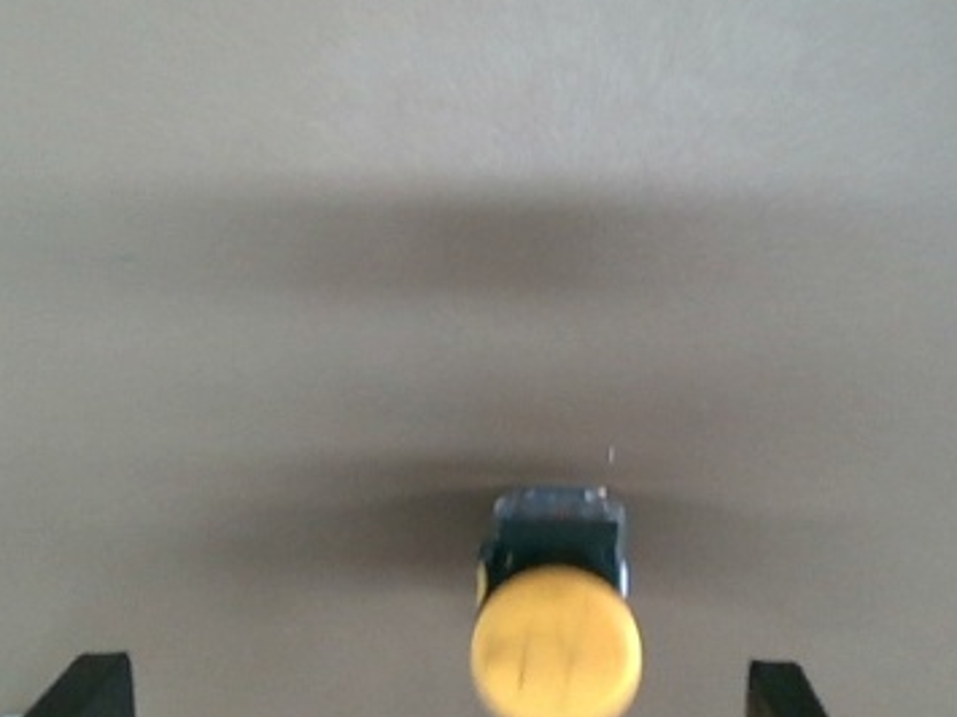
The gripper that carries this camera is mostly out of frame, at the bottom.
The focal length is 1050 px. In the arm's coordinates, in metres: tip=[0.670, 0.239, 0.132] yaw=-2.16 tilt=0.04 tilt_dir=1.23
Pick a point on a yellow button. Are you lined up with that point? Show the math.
Yellow button: at (556, 642)
Where the gripper would land: (497, 458)
Offset right in the image ≈ 0.016 m
Offset up in the image ≈ -0.023 m
Image right, in the arm's axes = (cos(yaw), sin(yaw)) = (cos(-2.16), sin(-2.16)) = (-0.556, -0.831)
Image up, in the arm's axes = (-sin(yaw), cos(yaw)) = (0.831, -0.556)
Move = offset right * image right + offset up * image up = 0.016 * (-0.556, -0.831) + (-0.023) * (0.831, -0.556) = (-0.028, -0.001) m
Target = tip + move = (0.670, 0.239) + (-0.028, -0.001) = (0.642, 0.238) m
Distance to move = sqrt((-0.028)^2 + (-0.001)^2) = 0.028 m
Lined up (within 0.02 m)? 0.028 >= 0.02, so no
